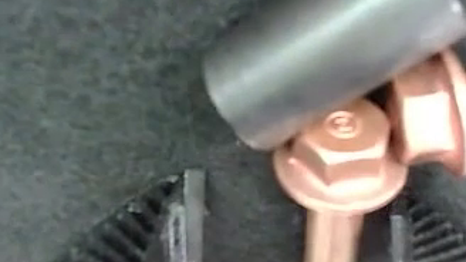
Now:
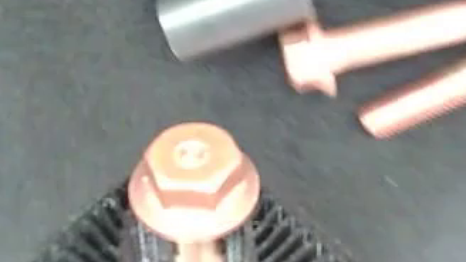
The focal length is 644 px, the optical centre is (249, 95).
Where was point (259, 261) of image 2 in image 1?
on the gripper
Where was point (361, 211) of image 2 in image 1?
out of view
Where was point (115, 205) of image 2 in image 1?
on the gripper
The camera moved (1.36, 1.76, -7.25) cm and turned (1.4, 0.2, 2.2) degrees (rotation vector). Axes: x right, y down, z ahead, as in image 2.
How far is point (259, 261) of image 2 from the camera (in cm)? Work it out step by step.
Same point in image 1: it moves with the camera, so can't triangulate
Depth by eye ≈ 10.4 cm
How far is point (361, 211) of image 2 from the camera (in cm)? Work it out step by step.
Same point in image 1: out of view, so can't triangulate
Depth by eye ≈ 20.2 cm
